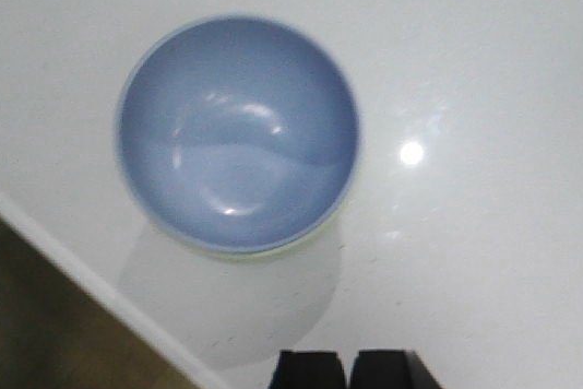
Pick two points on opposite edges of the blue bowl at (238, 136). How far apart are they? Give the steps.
Physical size: about 13.4 cm
Edges: (117, 134), (357, 134)
Size in pixels = 357 - 117 = 240 px
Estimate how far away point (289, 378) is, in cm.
10.2
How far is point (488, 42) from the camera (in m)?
0.422
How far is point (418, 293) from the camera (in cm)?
34.5
